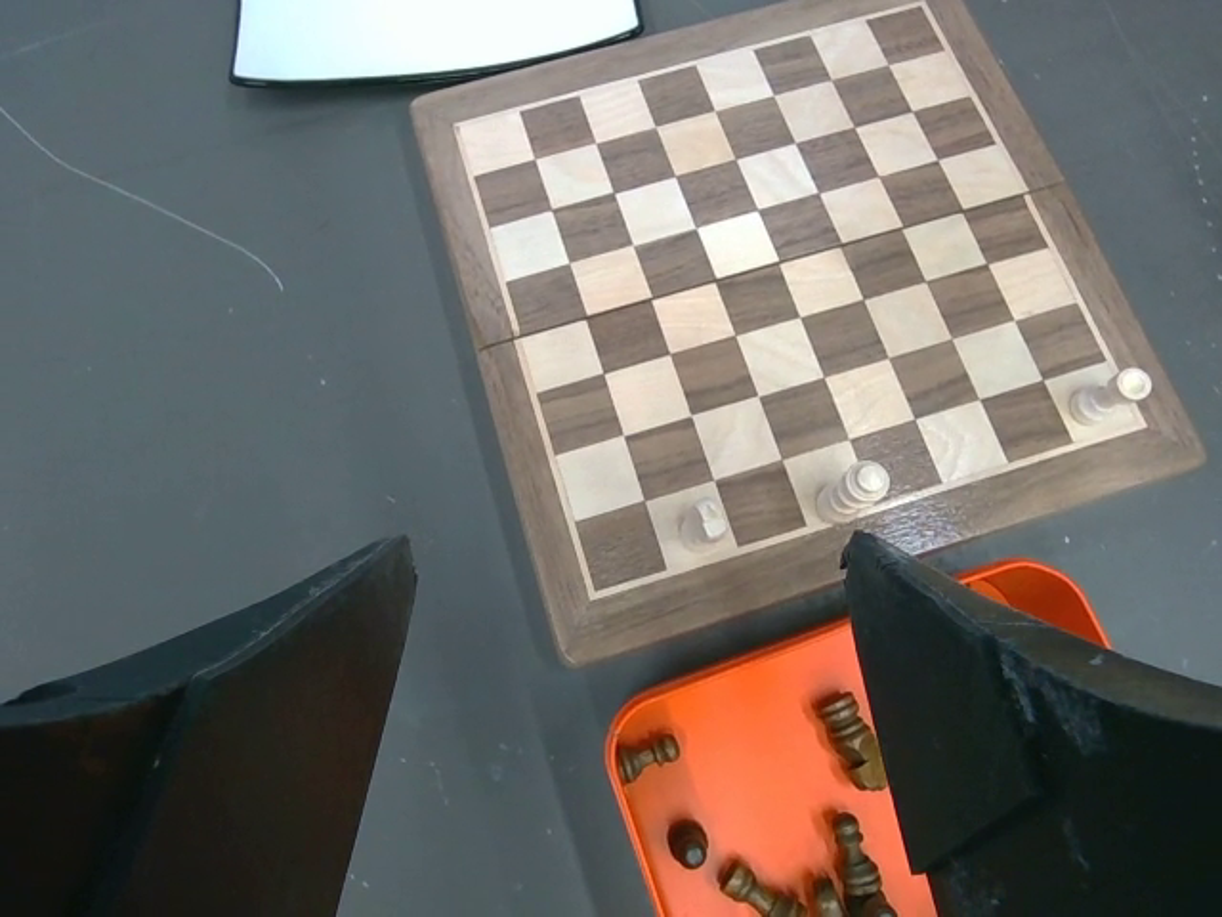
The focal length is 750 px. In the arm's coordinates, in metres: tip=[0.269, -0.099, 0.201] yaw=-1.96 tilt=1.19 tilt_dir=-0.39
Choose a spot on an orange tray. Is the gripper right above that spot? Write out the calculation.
Orange tray: at (757, 774)
Where the gripper would land: (634, 633)
Offset right in the image ~ 0.051 m
Offset up in the image ~ -0.055 m
Image right, in the arm's axes = (cos(yaw), sin(yaw)) = (cos(-1.96), sin(-1.96)) = (-0.379, -0.925)
Image up, in the arm's axes = (-sin(yaw), cos(yaw)) = (0.925, -0.379)
Move = offset right * image right + offset up * image up = 0.051 * (-0.379, -0.925) + (-0.055) * (0.925, -0.379) = (-0.070, -0.026) m
Goal = tip + move = (0.269, -0.099) + (-0.070, -0.026) = (0.199, -0.125) m
Length of the move = sqrt((-0.070)**2 + (-0.026)**2) = 0.075 m
Lined up (within 0.02 m)? 0.075 >= 0.02, so no
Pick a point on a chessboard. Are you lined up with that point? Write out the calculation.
Chessboard: at (774, 249)
Where the gripper would land: (634, 633)
Offset right in the image ~ 0.067 m
Offset up in the image ~ 0.172 m
Image right, in the arm's axes = (cos(yaw), sin(yaw)) = (cos(-1.96), sin(-1.96)) = (-0.379, -0.925)
Image up, in the arm's axes = (-sin(yaw), cos(yaw)) = (0.925, -0.379)
Move = offset right * image right + offset up * image up = 0.067 * (-0.379, -0.925) + 0.172 * (0.925, -0.379) = (0.134, -0.127) m
Goal = tip + move = (0.269, -0.099) + (0.134, -0.127) = (0.403, -0.226) m
Length of the move = sqrt(0.134**2 + (-0.127)**2) = 0.185 m
Lined up (within 0.02 m)? 0.185 >= 0.02, so no
